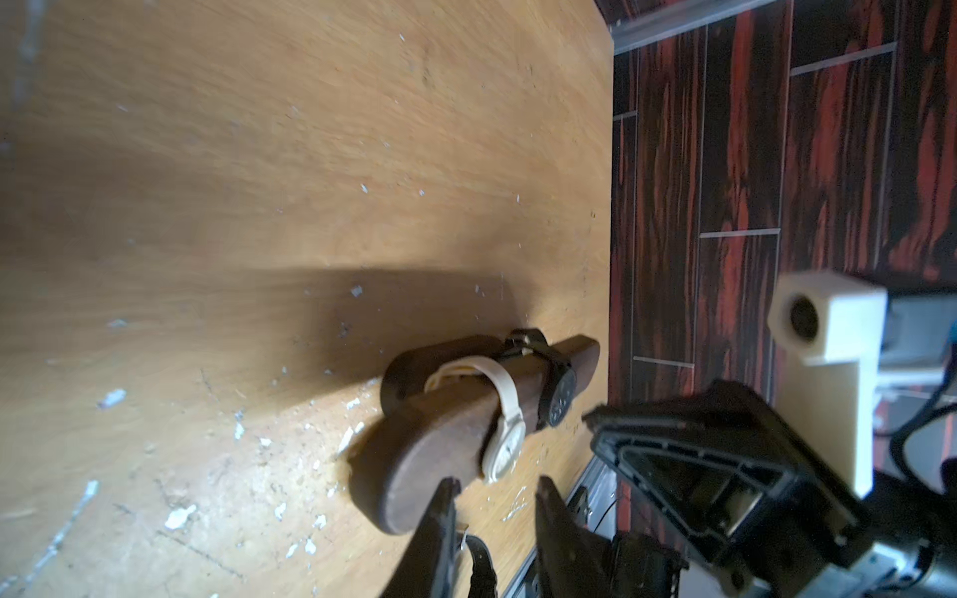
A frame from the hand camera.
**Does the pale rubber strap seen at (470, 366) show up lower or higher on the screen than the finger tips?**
higher

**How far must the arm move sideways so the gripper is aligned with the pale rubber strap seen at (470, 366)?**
1.0 cm left

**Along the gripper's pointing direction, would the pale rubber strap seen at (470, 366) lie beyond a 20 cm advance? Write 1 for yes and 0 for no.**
0

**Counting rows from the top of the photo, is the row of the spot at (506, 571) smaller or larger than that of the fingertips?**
larger

